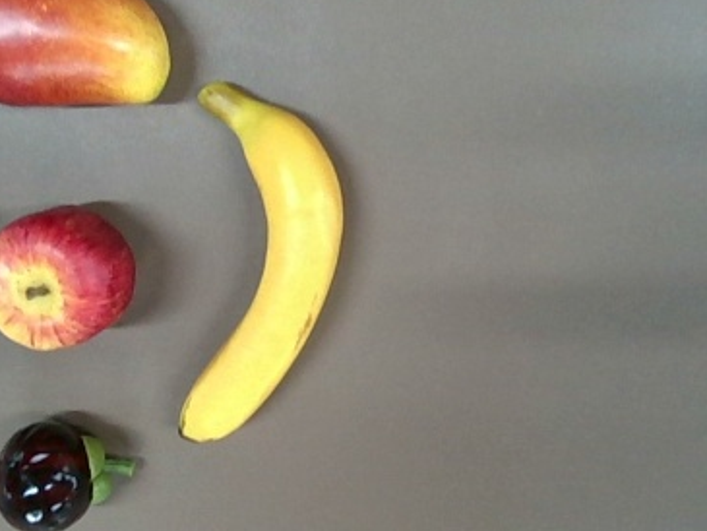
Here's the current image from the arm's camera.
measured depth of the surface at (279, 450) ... 43.7 cm.
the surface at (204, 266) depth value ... 41.4 cm.
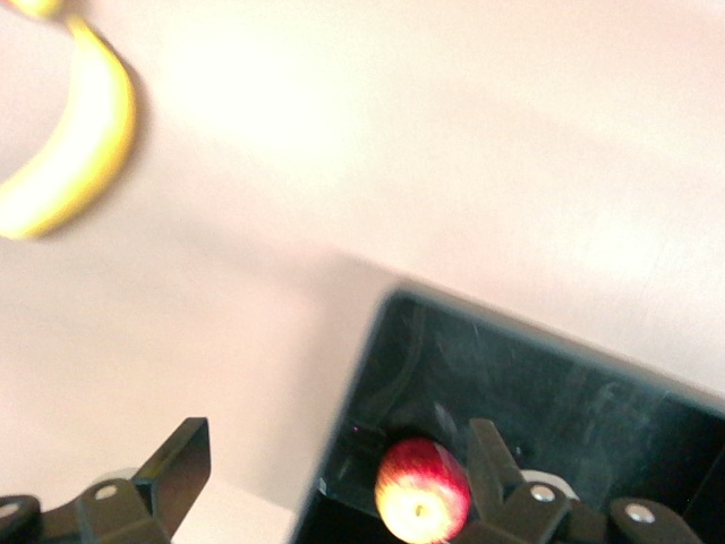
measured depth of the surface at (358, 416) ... 39.3 cm.
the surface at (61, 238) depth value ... 39.8 cm.
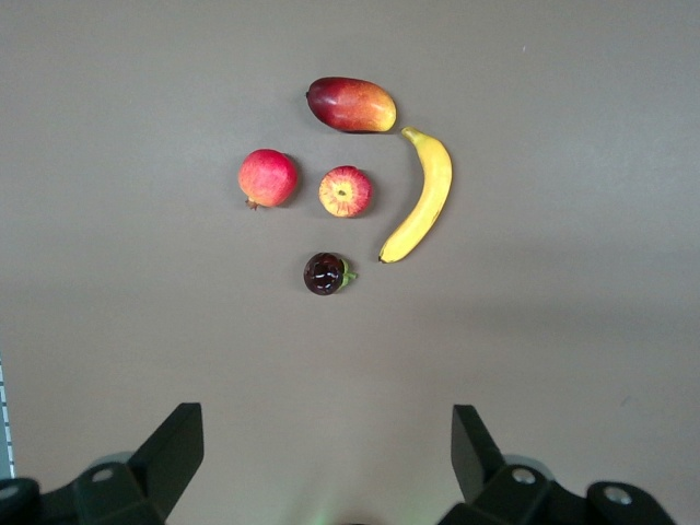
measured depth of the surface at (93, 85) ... 64.0 cm.
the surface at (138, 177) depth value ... 65.8 cm.
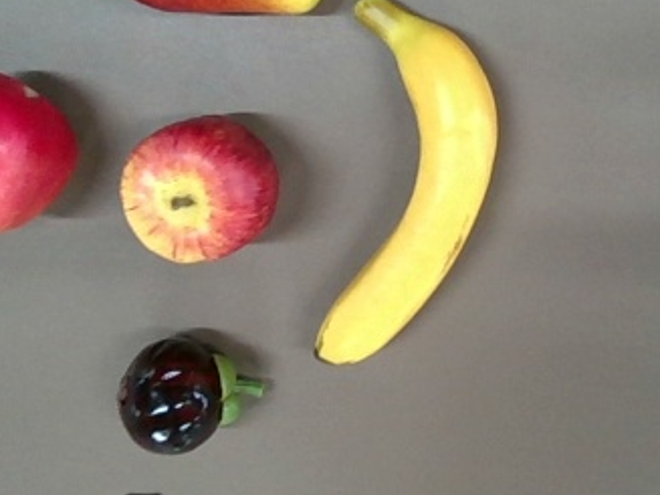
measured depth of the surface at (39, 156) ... 39.8 cm.
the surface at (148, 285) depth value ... 46.5 cm.
